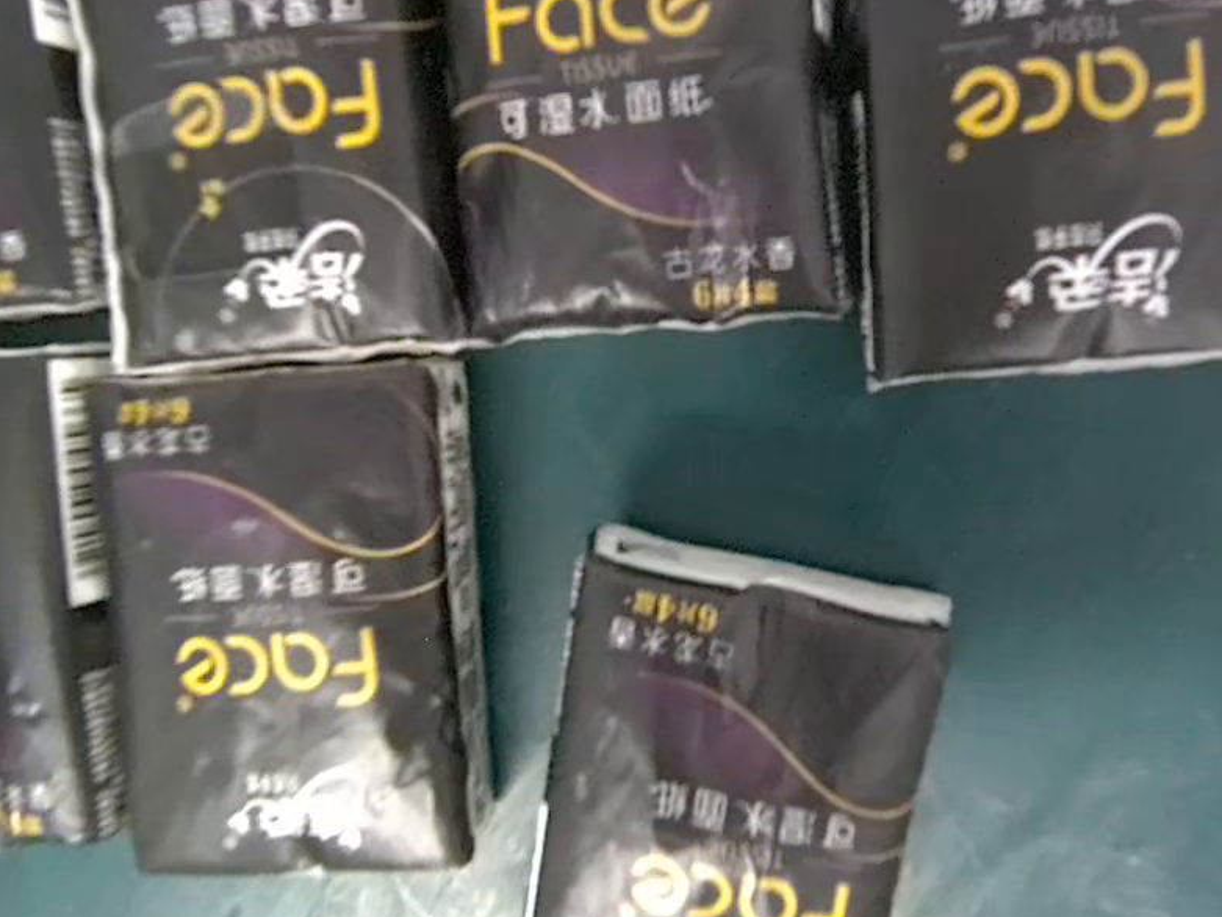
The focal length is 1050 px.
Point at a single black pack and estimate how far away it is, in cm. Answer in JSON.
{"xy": [733, 820], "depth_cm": 13.0}
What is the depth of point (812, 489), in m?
0.147
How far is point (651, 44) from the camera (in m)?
0.120
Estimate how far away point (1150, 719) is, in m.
0.144
